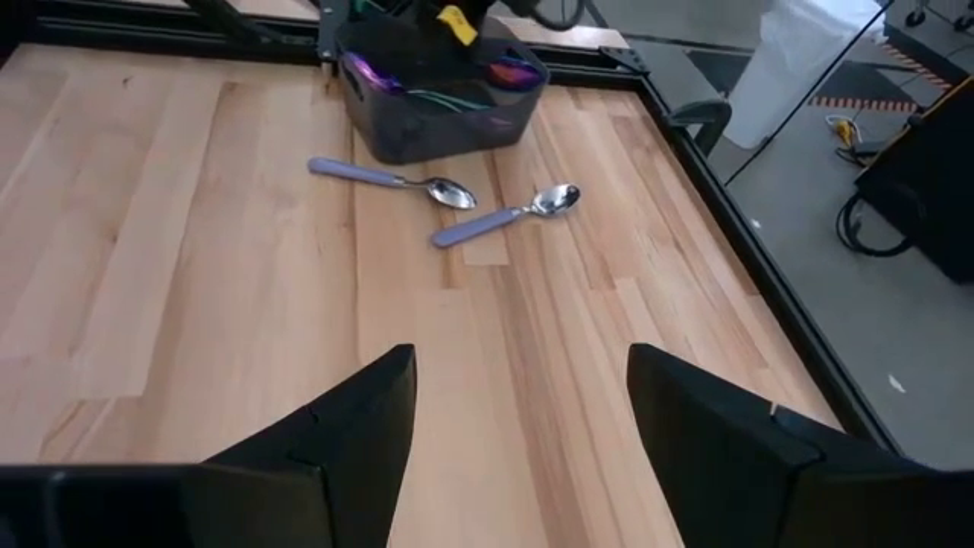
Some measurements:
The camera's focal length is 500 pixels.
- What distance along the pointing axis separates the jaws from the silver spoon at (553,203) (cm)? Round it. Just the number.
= 41
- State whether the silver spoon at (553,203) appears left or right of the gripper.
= right
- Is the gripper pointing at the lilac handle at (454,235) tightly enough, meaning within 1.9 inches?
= no
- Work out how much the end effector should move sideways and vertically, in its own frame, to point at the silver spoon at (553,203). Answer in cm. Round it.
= right: 6, down: 5
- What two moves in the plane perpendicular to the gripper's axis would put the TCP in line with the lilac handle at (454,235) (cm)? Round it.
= left: 4, down: 7
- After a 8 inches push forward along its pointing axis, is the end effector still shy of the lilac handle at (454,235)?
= yes
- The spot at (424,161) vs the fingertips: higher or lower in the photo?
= higher
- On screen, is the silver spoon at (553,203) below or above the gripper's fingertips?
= above
